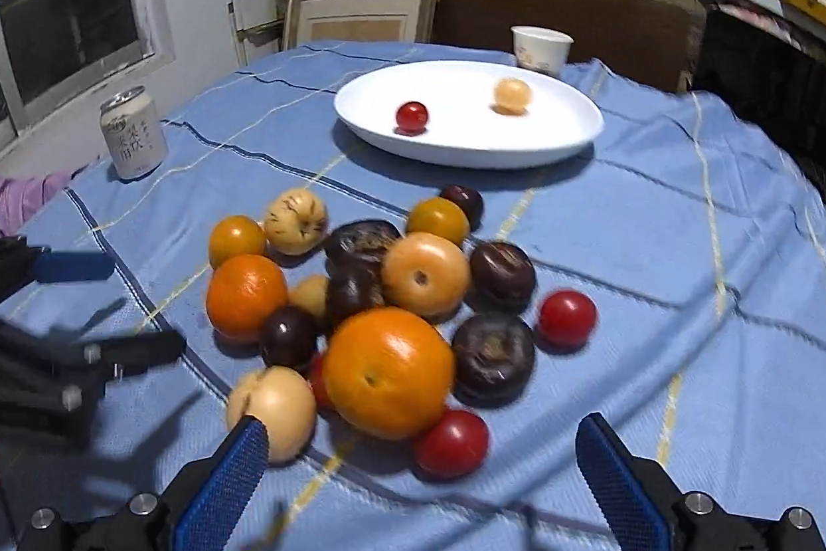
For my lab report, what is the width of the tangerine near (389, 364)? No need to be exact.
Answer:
2 inches.
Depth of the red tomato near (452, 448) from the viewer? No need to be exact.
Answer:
6 inches.
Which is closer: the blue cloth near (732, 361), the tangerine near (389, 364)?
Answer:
The tangerine.
